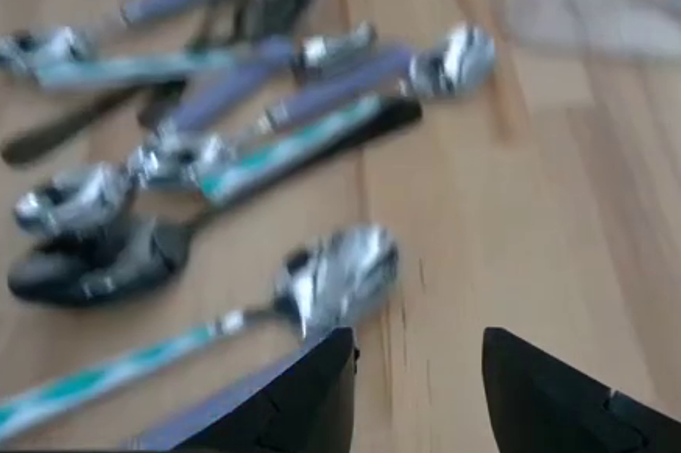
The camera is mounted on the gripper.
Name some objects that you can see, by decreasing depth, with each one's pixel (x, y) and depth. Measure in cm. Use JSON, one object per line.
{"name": "teal handled spoon", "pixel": [321, 56], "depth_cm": 27.8}
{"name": "black spoon", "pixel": [134, 256], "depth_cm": 21.2}

